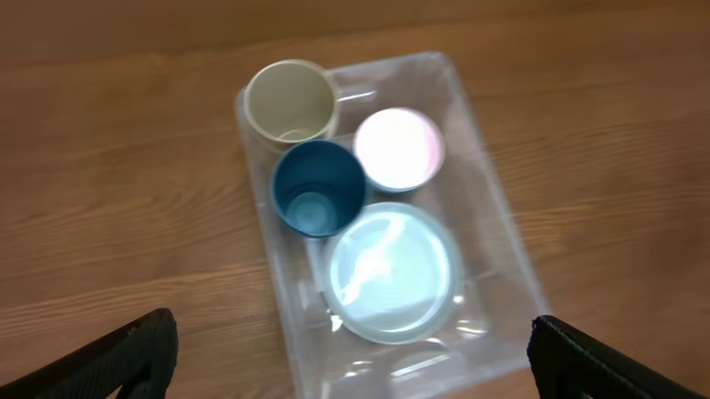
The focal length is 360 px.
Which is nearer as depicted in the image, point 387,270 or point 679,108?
point 387,270

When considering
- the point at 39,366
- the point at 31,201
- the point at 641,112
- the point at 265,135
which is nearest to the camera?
the point at 265,135

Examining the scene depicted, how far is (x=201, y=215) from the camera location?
0.519 meters

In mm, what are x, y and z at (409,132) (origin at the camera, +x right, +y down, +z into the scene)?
(75, -96, 508)

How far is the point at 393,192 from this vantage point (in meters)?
0.505

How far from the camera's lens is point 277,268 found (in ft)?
1.299

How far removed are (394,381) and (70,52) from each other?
2.282 feet

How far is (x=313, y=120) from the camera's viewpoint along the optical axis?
462 millimetres

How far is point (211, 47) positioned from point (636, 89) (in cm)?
76.0

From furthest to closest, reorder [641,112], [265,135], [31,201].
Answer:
1. [641,112]
2. [31,201]
3. [265,135]

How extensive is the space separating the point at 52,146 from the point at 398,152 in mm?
510

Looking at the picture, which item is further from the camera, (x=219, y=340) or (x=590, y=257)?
(x=590, y=257)

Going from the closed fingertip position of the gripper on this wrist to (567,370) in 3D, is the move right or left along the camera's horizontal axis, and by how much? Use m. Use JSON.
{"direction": "right", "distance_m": 0.048}

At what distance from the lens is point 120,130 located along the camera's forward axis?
54.6 cm

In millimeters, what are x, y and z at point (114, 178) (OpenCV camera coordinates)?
(-354, -32, 523)

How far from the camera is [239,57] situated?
1.972 ft

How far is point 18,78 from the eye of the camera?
0.555 metres

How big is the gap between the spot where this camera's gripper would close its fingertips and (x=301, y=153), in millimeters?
274

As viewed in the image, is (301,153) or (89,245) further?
(89,245)

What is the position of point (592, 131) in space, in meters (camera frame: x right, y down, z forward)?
(0.409, -0.121, 0.619)

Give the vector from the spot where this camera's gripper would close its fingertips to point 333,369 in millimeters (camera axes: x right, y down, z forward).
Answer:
(-30, 190, 380)

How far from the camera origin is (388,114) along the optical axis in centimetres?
51.3

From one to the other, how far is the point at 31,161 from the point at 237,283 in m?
0.356

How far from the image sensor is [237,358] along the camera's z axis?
469 millimetres

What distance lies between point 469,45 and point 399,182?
33.5 cm

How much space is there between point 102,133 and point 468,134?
1.753 ft

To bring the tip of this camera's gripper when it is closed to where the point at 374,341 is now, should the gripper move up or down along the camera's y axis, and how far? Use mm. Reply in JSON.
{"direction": "down", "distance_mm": 158}
